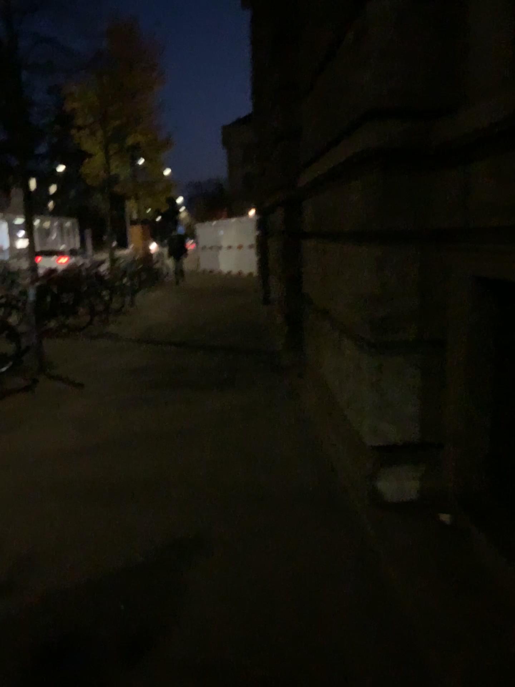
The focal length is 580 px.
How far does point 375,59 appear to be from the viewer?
247cm

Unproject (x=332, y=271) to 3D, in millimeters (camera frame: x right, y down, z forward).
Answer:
(422, -359, 3184)

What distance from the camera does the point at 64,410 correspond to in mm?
4730

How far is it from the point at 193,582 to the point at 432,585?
3.00 ft

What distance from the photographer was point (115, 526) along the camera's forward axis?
2762mm

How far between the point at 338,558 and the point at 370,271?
1.28 meters

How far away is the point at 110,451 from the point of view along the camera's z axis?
3.76 meters

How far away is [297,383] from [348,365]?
1.94 m

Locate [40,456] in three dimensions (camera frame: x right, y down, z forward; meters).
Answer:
(-1.41, 0.78, 3.74)

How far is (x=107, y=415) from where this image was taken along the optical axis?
4520mm

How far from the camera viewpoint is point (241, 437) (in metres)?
3.87

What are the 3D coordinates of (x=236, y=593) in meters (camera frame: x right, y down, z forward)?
(-0.08, 0.98, 2.20)

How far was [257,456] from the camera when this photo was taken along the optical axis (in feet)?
11.6

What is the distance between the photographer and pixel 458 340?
2.55m

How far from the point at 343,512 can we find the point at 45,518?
4.88 feet

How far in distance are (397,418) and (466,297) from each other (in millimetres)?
651

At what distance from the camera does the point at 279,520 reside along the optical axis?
2.72m
